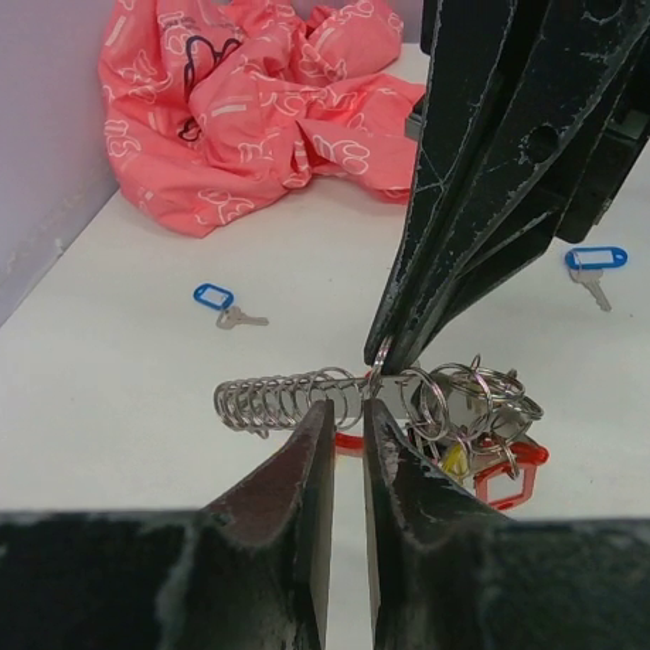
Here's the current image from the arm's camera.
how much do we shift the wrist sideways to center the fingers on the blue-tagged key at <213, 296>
Left 13.3cm.

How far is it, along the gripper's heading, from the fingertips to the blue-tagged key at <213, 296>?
~29.4cm.

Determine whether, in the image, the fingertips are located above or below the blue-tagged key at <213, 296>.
Below.

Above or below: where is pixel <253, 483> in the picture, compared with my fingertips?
Below.

